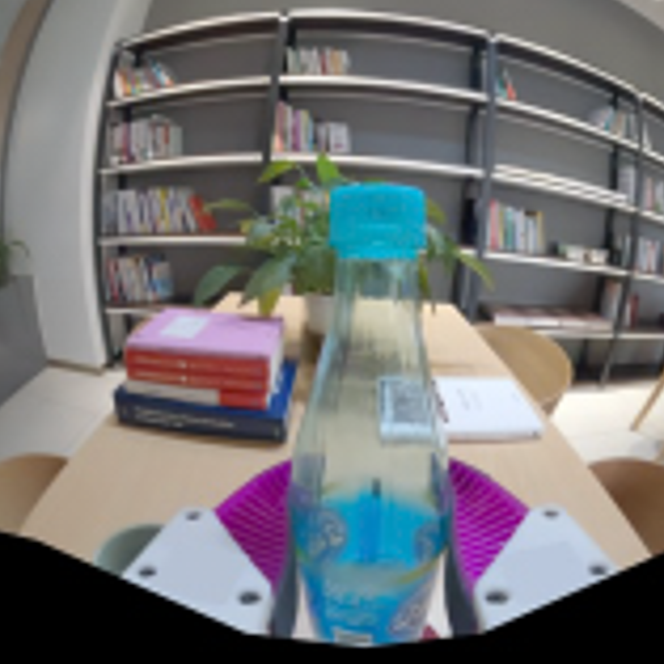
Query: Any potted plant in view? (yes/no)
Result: Yes.
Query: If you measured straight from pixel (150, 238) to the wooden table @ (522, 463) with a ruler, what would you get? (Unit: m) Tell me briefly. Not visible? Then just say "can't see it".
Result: distance from pixel (150, 238) to the wooden table @ (522, 463) is roughly 1.97m
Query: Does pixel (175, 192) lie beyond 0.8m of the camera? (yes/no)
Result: Yes.
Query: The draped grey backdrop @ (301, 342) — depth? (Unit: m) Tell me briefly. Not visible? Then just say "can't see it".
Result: can't see it
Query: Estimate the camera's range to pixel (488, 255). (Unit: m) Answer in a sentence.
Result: The distance from the camera to pixel (488, 255) comes out to 1.72m.
